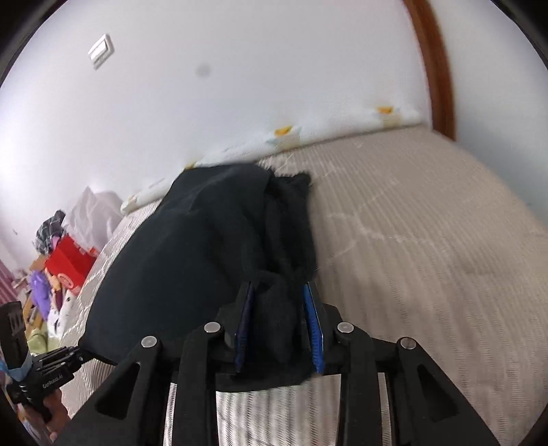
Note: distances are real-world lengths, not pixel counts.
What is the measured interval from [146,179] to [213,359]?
63.1 cm

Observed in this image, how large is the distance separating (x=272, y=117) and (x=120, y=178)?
1.662ft

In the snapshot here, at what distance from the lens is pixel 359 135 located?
40.9 cm

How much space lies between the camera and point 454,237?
162 millimetres

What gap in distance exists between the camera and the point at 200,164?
0.478 m

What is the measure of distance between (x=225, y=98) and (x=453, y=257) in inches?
20.09

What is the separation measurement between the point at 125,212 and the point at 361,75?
0.755 metres

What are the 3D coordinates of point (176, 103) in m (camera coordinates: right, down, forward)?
(-0.250, -0.315, 0.406)

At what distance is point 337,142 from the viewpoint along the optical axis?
0.410 metres

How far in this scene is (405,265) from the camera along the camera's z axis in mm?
165

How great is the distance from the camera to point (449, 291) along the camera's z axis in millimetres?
130

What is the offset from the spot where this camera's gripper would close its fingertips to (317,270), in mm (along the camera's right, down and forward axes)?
(36, 0, 66)

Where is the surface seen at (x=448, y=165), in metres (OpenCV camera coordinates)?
(0.272, -0.106, 0.245)

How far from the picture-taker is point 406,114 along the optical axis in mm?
367

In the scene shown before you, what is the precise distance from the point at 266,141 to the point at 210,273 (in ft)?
1.208

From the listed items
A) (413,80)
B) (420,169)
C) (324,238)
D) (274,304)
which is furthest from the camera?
(413,80)

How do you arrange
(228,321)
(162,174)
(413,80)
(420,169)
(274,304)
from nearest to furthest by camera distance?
(228,321) < (274,304) < (420,169) < (413,80) < (162,174)

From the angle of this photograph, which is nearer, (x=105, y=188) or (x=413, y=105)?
(x=413, y=105)

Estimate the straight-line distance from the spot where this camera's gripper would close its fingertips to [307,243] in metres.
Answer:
0.074

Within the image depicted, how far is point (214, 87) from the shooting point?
1.281ft

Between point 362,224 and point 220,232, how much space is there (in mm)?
148

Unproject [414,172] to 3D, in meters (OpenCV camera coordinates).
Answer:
(0.203, -0.089, 0.258)

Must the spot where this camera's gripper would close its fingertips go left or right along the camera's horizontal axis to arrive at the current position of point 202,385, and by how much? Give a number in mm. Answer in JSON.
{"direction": "left", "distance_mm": 23}

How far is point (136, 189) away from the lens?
1.801 ft

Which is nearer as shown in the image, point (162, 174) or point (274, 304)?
point (274, 304)

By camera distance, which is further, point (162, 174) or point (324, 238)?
point (162, 174)

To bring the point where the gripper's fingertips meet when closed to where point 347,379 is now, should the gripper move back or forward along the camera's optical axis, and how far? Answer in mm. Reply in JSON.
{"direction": "back", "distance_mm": 79}
